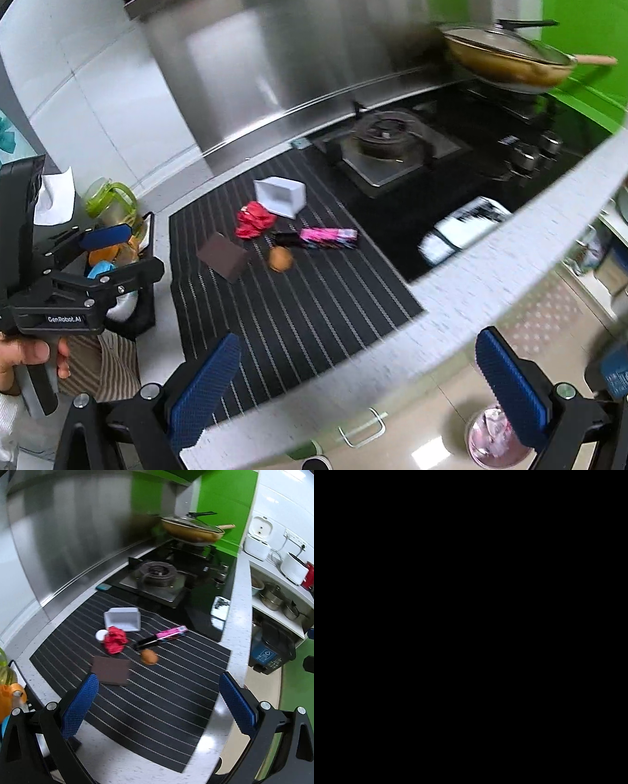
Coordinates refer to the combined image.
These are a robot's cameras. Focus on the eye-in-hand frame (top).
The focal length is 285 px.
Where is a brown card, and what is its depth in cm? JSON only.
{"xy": [224, 256], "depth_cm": 37.5}
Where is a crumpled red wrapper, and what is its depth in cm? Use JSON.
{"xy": [253, 221], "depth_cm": 39.8}
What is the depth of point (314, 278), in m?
0.365
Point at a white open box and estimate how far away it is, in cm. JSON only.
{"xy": [282, 195], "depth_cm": 42.3}
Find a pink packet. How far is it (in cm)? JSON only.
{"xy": [331, 235], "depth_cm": 37.6}
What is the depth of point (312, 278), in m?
0.365
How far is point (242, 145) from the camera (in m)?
0.547
